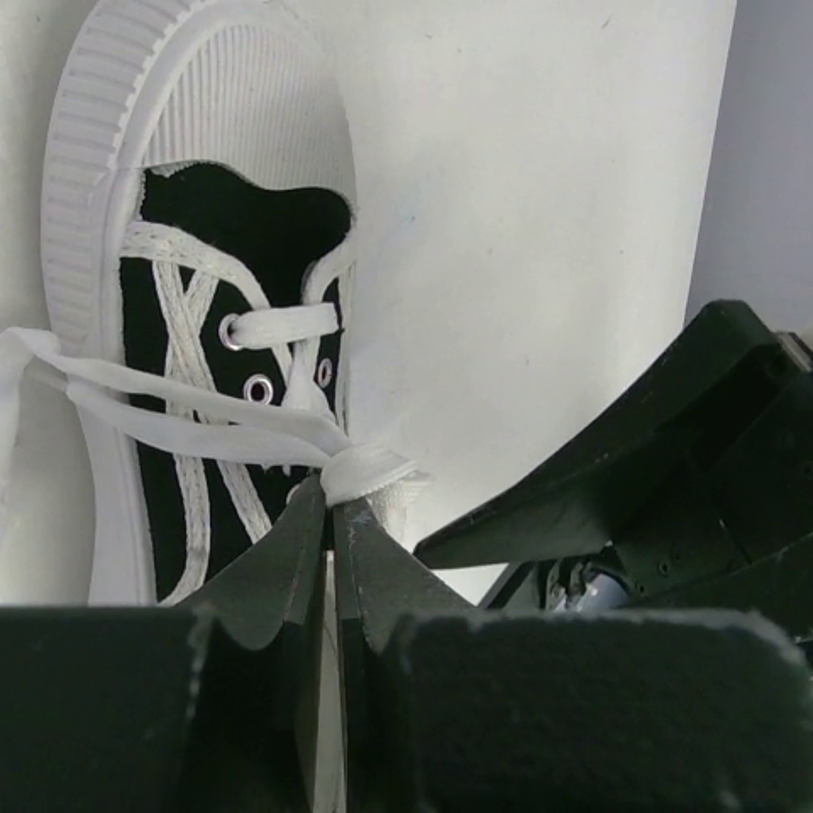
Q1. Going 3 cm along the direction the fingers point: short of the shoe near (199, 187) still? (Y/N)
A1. Y

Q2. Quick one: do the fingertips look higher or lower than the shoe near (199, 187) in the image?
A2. lower

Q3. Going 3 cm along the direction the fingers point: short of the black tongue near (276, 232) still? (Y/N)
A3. Y

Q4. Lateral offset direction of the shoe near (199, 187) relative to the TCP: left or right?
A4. left

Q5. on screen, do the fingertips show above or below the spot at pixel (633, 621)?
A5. above

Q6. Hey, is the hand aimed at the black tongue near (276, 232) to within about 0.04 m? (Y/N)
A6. Y

